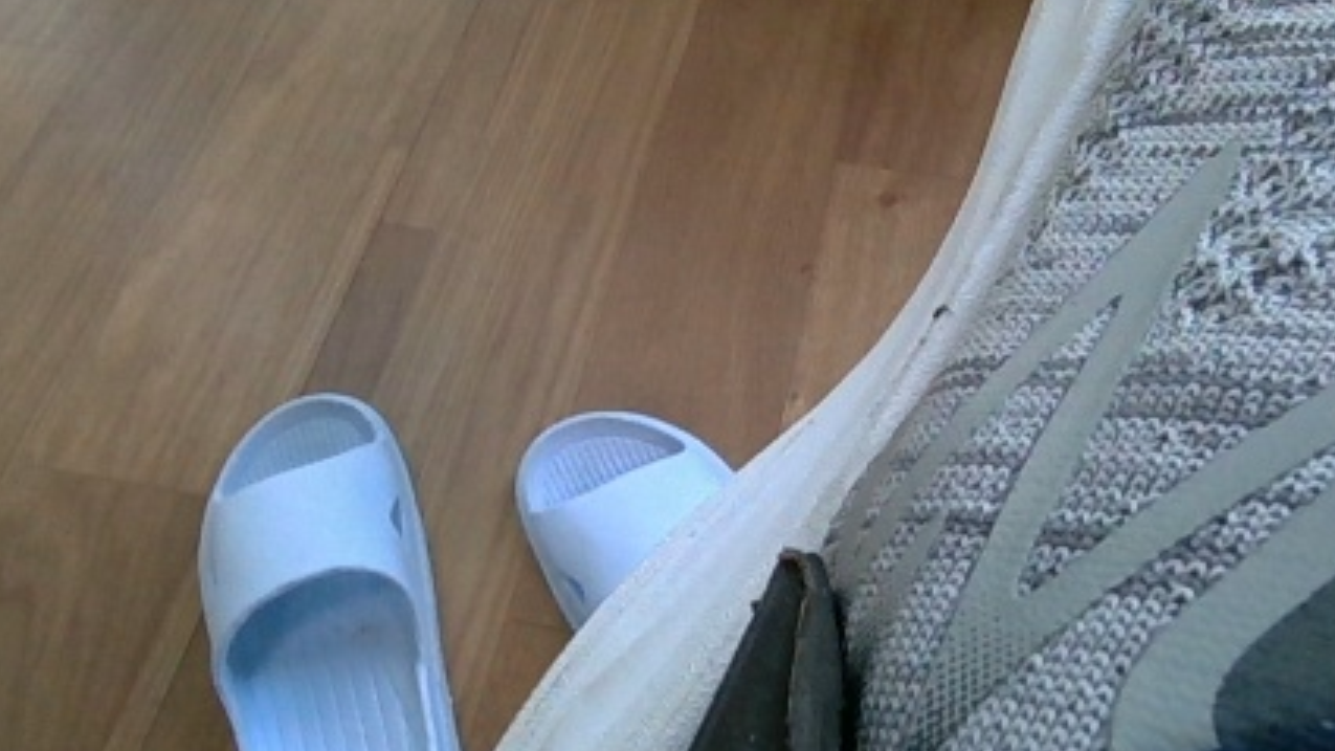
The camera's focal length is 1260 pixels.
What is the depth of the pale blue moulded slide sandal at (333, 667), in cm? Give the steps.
Actual size ≈ 9.8 cm
Opposite edges: (219, 687), (442, 649)
Apparent size = √((442 - 219)² + (687 - 649)²) = 226 px
Distance = focal length × actual size / apparent size = 1260 × 9.8 / 226 = 54.6 cm
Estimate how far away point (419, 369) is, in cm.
65.1
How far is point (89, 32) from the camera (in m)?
0.801
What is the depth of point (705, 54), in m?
0.779
